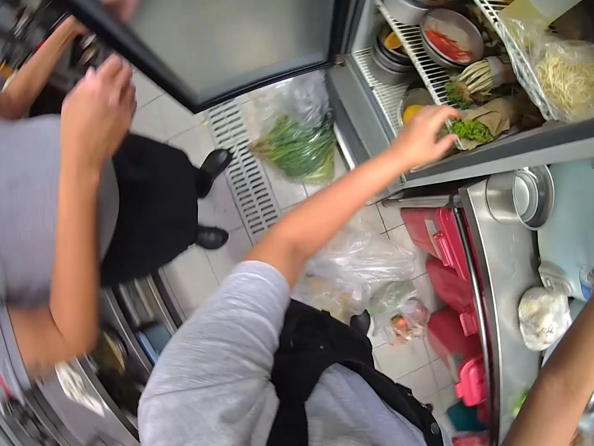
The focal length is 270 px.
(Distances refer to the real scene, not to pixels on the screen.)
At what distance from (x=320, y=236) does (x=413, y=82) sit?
0.680 meters

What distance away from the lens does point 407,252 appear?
43.21 inches

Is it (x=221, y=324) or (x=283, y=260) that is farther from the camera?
(x=283, y=260)

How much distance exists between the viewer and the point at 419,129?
343 mm

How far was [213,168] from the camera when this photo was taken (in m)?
1.254

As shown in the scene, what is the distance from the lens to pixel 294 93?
0.904 m

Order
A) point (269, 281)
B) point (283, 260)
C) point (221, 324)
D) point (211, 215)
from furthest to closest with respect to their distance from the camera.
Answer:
point (211, 215) → point (283, 260) → point (269, 281) → point (221, 324)

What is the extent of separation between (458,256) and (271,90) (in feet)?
3.434

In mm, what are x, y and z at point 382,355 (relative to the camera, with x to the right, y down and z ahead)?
(440, 720, 1240)

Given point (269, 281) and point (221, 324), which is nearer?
point (221, 324)

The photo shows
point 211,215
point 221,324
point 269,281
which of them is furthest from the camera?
point 211,215

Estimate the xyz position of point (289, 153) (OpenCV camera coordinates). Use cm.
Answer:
(-3.5, -27.9, 104.9)

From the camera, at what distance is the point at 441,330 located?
107.4 cm

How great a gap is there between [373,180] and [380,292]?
39.30 inches

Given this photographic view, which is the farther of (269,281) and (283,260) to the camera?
(283,260)

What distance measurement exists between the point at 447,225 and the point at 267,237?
64.1 cm

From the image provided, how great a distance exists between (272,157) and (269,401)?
103.8 cm

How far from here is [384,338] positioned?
43.39 inches

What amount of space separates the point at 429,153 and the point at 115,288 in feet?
3.760

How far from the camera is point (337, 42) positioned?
68.5 cm

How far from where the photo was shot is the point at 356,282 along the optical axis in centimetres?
110.5

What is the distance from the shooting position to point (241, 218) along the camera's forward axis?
1.312 metres

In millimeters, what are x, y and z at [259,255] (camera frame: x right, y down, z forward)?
(-46, 40, 323)
